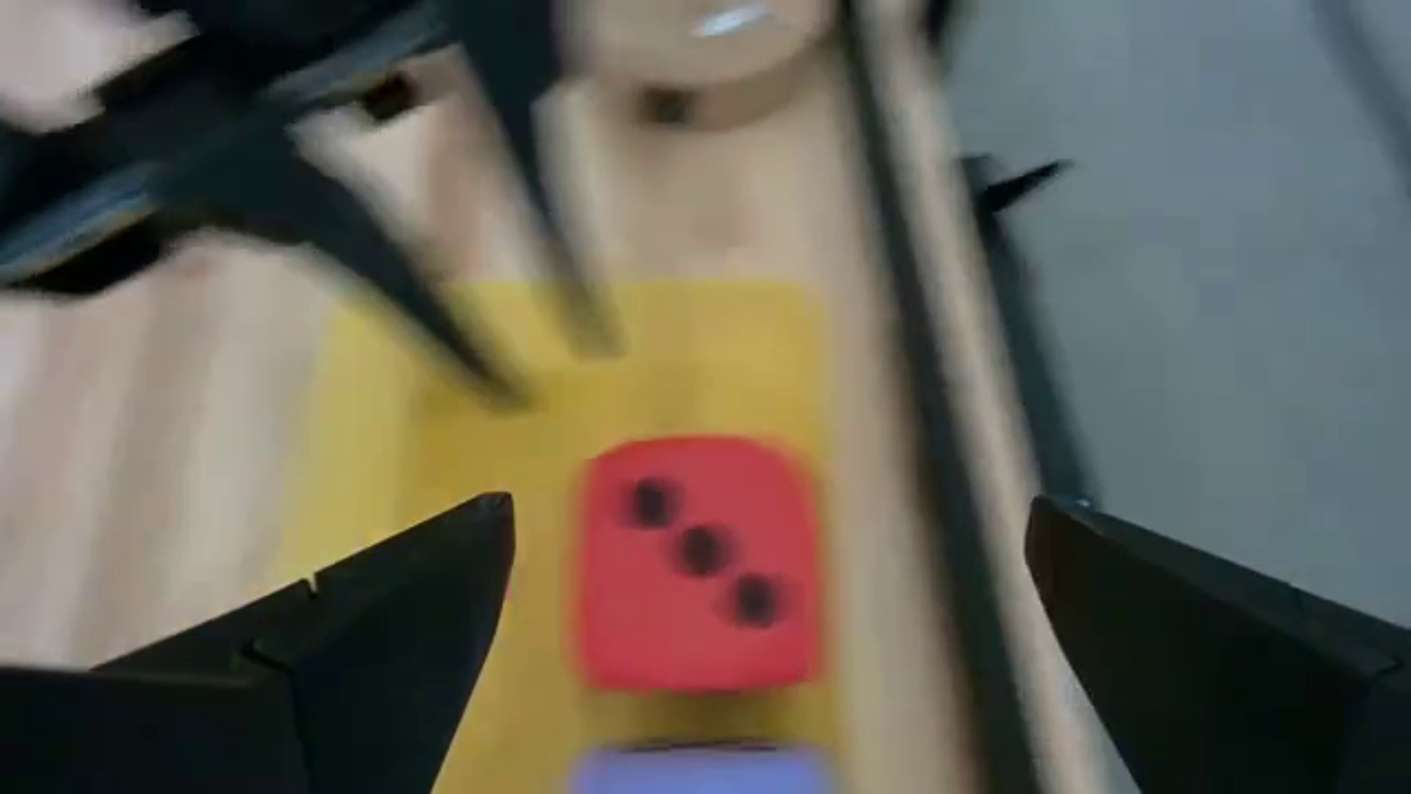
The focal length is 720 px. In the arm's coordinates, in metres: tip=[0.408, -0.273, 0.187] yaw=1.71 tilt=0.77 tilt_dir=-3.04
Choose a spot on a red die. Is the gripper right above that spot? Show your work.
Red die: pixel (697, 561)
Spot straight below the gripper: (729, 613)
Gap right in the image ≈ -0.009 m
Gap up in the image ≈ 0.015 m
Image right, in the arm's axes = (cos(yaw), sin(yaw)) = (cos(1.71), sin(1.71)) = (-0.139, 0.990)
Image up, in the arm's axes = (-sin(yaw), cos(yaw)) = (-0.990, -0.139)
Move = gap right · image right + gap up · image up = -0.009 · (-0.139, 0.990) + 0.015 · (-0.990, -0.139) = (-0.014, -0.011) m
New position = tip + move = (0.408, -0.273) + (-0.014, -0.011) = (0.394, -0.284) m
Distance to move = √((-0.014)² + (-0.011)²) = 0.018 m
Lined up (within 0.02 m)? 0.018 < 0.02, so yes
